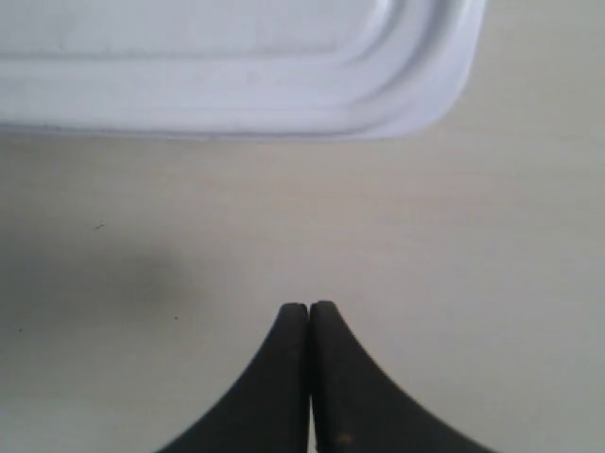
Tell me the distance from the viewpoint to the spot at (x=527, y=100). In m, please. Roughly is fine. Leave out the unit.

0.14

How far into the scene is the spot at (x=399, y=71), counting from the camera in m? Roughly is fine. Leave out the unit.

0.14

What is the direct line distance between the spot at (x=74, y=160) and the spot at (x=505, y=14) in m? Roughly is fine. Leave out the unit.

0.16

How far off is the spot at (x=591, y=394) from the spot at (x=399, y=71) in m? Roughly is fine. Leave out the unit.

0.12

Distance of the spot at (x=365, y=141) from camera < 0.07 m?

No

